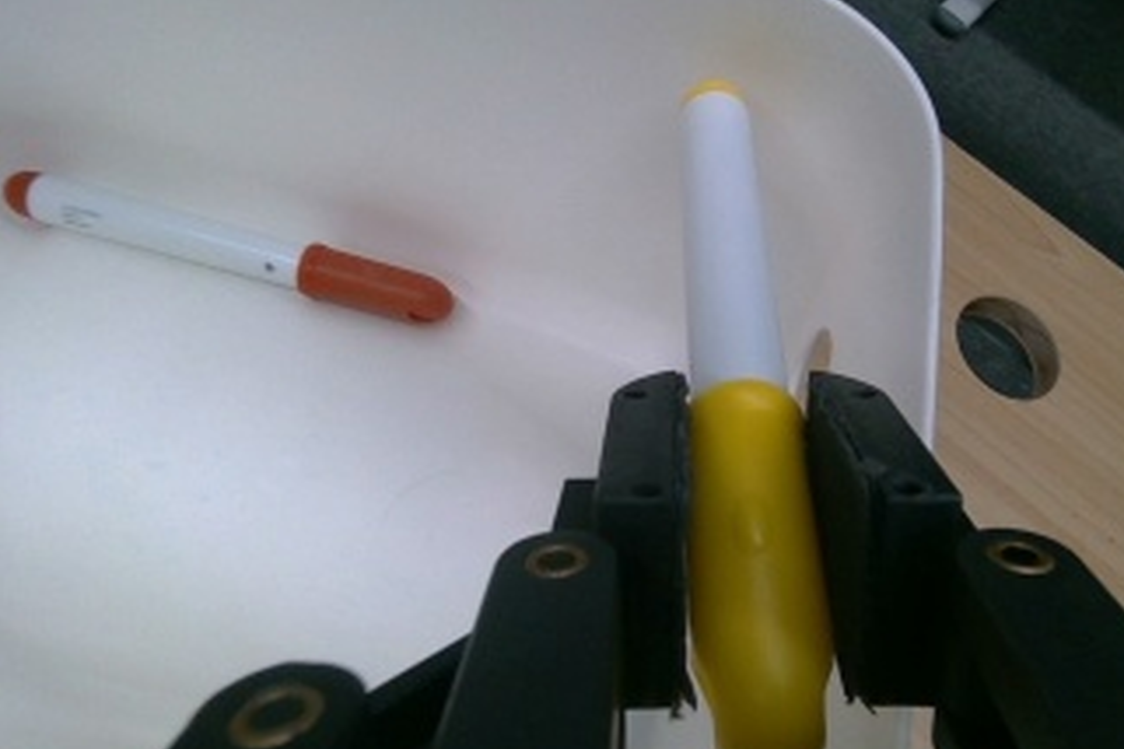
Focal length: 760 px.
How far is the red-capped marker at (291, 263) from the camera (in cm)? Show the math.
Real size ~ 13.5 cm
Opposite edges: (5, 184), (450, 308)
Size in pixels = sqrt((450 - 5)**2 + (308 - 184)**2) = 462 px
Depth = focal length * real size / size in pixels = 760 * 13.5 / 462 = 22.2 cm
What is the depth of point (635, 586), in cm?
7.5
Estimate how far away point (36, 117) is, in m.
0.22
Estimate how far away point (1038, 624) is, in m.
0.06
